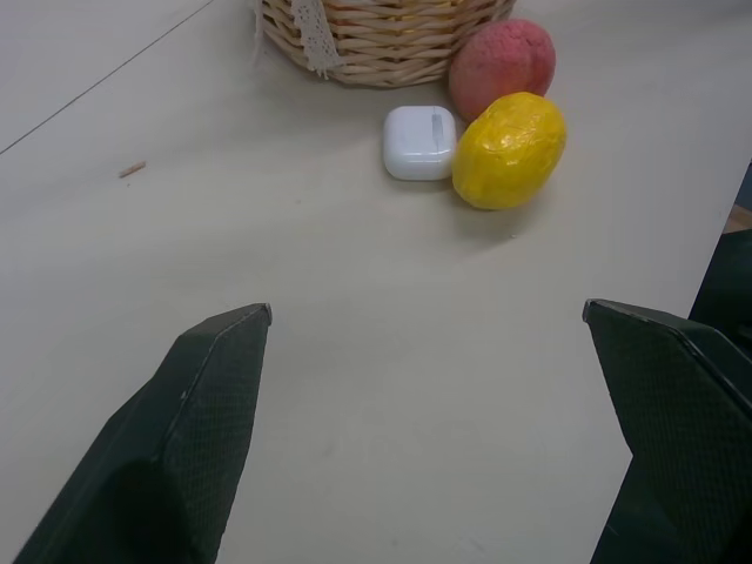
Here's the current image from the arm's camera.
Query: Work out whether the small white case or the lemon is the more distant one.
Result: small white case
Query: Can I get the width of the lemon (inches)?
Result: 1.9
